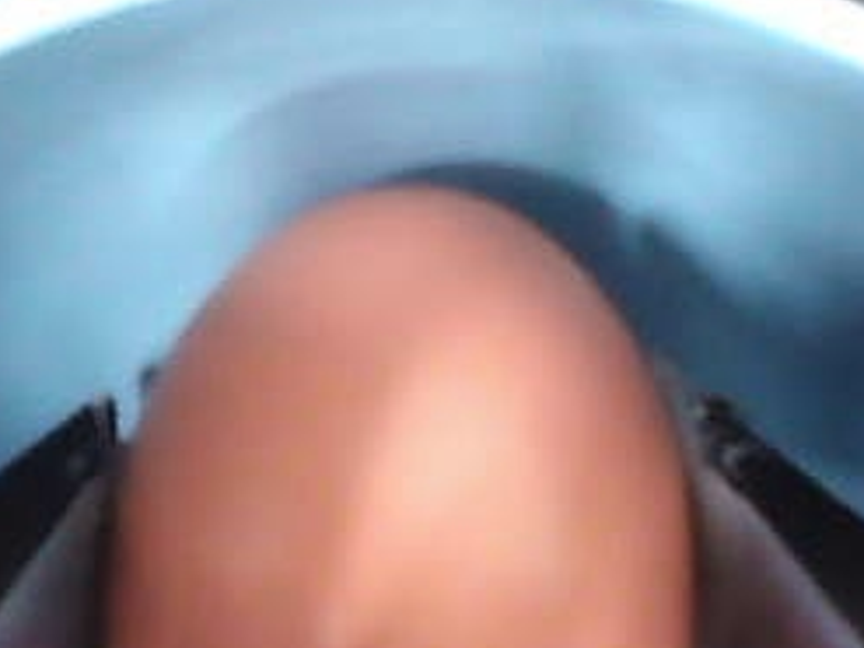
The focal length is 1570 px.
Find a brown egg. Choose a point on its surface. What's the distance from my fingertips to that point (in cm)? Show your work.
Where the fingertips would meet: at (400, 439), depth ≈ 13.4 cm
Brown egg: at (400, 558), depth ≈ 9.6 cm
Forward = object depth − fingertip depth = 9.6 − 13.4 = -3.8 cm
Right of the fingertips ≈ 0.0 cm
Down from the fingertips ≈ 0.0 cm
Distance = √(forward² + right² + down²) = √((-3.8)² + 0.0² + 0.0²) = 3.8 cm
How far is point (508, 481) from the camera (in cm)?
9.9
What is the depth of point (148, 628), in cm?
10.4
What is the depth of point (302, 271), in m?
0.111
